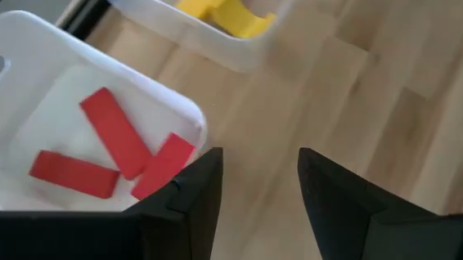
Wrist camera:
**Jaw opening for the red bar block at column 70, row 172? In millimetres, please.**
To fit around the red bar block at column 70, row 172, the fingers should spread 26 mm.

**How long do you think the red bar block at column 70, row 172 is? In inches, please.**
Along its longest axis, the red bar block at column 70, row 172 measures 3.0 in.

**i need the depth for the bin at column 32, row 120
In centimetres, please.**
Along the camera's viewing axis, the bin at column 32, row 120 is 26.4 cm out.

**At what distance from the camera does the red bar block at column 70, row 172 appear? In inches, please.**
The z-distance from the camera to the red bar block at column 70, row 172 is 9.3 in.

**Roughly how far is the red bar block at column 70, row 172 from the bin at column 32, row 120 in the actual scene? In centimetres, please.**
The real-world distance between the red bar block at column 70, row 172 and the bin at column 32, row 120 is approximately 7.8 cm.

